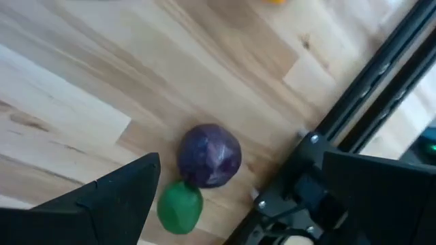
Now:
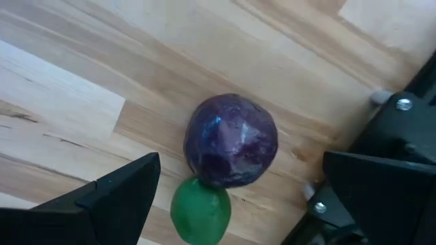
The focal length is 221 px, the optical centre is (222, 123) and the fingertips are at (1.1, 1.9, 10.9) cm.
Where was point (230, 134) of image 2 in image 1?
[215, 151]
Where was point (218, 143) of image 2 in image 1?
[206, 157]
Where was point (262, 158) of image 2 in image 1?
[231, 168]
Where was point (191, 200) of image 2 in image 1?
[178, 198]
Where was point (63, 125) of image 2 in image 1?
[71, 134]
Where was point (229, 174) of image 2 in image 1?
[209, 179]
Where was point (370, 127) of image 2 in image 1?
[295, 151]
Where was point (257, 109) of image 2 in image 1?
[231, 136]
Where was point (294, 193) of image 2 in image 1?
[244, 195]
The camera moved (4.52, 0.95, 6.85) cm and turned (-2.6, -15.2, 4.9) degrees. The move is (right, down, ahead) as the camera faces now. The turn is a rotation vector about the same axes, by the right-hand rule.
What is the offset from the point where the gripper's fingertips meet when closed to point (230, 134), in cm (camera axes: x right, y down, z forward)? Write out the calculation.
Match in image 1: (215, 151)
Lens distortion: small
Without the rotation = (215, 151) rotated by (2.6, 15.2, -4.9) degrees = (277, 139)
Parallax in x = 277 - 230 = 47 px
Pixels from centre = 277 - 222 = 55 px
Depth = (focal length · move right - pixels from centre · move ahead) / parallax = (221 · 4.52 - 55 · 6.85) / 47 = (998.92 - 376.75) / 47 = 622.17 / 47 = 13.2 cm
Right of the camera = (x - centre x) · depth / focal length = (230 - 222) · 13.2 / 221 = 0.5 cm
Down from the camera = (y - centre y) · depth / focal length = (134 - 123) · 13.2 / 221 = 0.7 cm
Offset = (right, down, depth) - fingertips = (0.5, 0.7, 13.2) - (1.1, 1.9, 10.9) = (-0.6, -1.2, 2.3) cm
Between the fingers? no
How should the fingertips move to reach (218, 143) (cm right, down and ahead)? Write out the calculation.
Match in image 1: (206, 157)
Lens distortion: small
Without the rotation = (206, 157) rotated by (2.6, 15.2, -4.9) degrees = (268, 146)
Parallax in x = 268 - 218 = 50 px
Pixels from centre = 268 - 222 = 46 px
Depth = (focal length · move right - pixels from centre · move ahead) / parallax = (221 · 4.52 - 46 · 6.85) / 50 = (998.92 - 315.1) / 50 = 683.82 / 50 = 13.7 cm
Right of the camera = (x - centre x) · depth / focal length = (218 - 222) · 13.7 / 221 = -0.2 cm
Down from the camera = (y - centre y) · depth / focal length = (143 - 123) · 13.7 / 221 = 1.2 cm
Offset = (right, down, depth) - fingertips = (-0.2, 1.2, 13.7) - (1.1, 1.9, 10.9) = (-1.3, -0.7, 2.8) cm
Between the fingers? no
